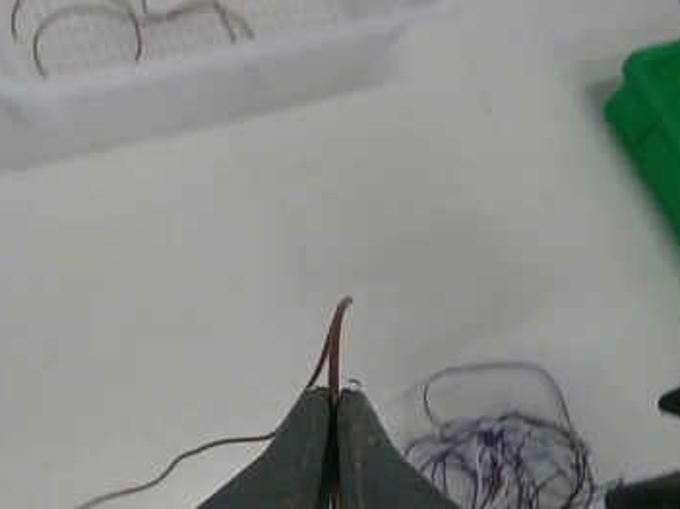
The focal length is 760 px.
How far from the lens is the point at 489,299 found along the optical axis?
58.9 centimetres

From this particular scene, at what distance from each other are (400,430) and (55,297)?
0.815ft

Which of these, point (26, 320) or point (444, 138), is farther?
point (444, 138)

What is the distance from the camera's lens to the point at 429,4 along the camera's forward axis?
0.553 meters

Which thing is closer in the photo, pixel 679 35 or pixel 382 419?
pixel 382 419

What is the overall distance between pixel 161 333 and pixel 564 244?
1.107 feet

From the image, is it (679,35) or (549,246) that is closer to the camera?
(549,246)

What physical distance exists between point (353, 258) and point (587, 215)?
0.222 meters

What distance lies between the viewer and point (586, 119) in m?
0.704

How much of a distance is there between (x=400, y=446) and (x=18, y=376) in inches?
9.97

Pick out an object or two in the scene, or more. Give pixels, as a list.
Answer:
- single dark cable (334, 351)

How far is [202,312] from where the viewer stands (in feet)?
1.694

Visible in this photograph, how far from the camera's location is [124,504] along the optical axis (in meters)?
0.449

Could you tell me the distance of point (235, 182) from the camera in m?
0.567

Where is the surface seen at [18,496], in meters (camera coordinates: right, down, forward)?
(-0.194, 0.144, 0.435)

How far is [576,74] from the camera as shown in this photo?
724 mm

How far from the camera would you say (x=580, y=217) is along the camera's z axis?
0.651m

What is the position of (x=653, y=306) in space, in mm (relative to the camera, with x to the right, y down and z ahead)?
(258, 45, 634)
